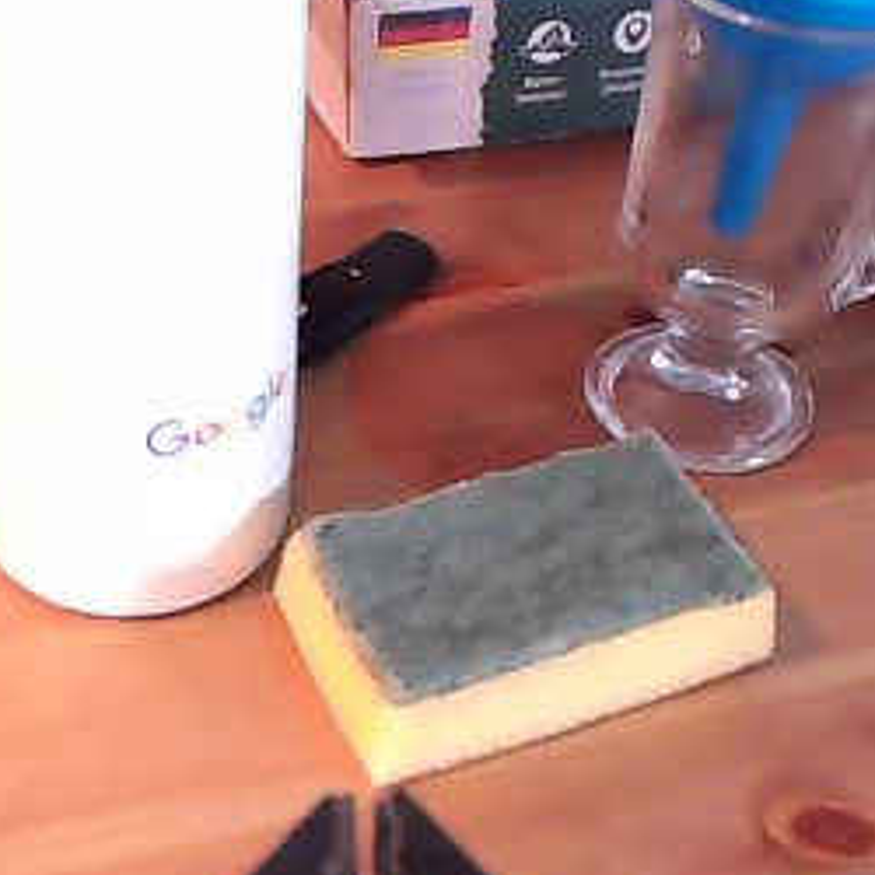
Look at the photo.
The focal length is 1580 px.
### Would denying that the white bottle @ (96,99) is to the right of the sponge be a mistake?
No

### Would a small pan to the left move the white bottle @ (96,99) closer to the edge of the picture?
No

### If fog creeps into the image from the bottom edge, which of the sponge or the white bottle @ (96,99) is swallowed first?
The sponge

